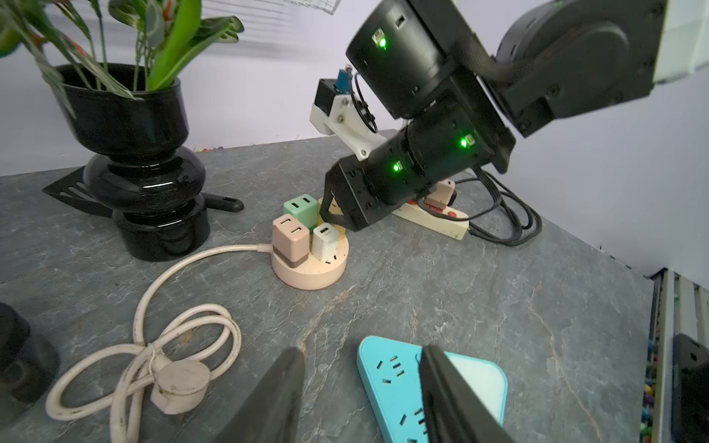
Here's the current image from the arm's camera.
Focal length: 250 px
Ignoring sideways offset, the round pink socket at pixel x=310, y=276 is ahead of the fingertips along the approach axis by 17.1 centimeters.
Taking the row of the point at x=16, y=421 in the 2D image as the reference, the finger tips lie above it.
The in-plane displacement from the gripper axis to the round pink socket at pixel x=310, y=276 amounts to 5.5 centimeters left and 10.2 centimeters down.
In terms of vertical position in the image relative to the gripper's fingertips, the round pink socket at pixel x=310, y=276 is further up.
